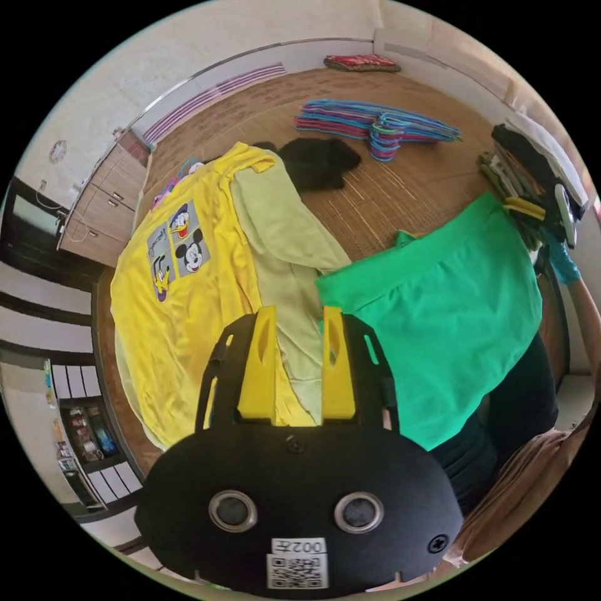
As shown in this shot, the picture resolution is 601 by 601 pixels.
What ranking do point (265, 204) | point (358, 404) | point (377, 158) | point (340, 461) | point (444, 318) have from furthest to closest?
point (377, 158)
point (265, 204)
point (444, 318)
point (358, 404)
point (340, 461)

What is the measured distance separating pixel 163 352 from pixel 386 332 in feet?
1.42

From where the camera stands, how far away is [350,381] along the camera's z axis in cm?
7.1

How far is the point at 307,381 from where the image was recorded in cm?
23.8

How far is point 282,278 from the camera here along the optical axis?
0.28 metres

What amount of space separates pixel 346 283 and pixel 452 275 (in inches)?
7.99

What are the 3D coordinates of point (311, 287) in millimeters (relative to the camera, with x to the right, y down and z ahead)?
(12, -28, 265)

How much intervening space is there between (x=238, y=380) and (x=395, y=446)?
6.7 centimetres

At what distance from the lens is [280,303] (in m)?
0.26

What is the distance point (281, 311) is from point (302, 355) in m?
0.07

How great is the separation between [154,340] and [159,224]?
30.4cm

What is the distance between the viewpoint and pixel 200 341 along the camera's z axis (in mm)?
279

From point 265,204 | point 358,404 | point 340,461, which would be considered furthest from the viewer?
point 265,204

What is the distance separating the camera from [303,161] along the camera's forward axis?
31.4 centimetres

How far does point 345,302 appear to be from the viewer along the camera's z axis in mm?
239

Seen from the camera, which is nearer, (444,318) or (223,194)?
(444,318)

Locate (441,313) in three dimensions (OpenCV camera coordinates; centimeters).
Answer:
(22.0, 1.4, 23.1)

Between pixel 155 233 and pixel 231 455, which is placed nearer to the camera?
pixel 231 455

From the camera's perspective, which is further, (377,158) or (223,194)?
(377,158)

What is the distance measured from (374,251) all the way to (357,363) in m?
0.28

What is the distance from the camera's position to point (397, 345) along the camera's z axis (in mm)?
236

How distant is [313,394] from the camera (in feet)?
0.79

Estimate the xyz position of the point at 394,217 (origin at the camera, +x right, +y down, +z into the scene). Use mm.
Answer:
(190, -182, 313)
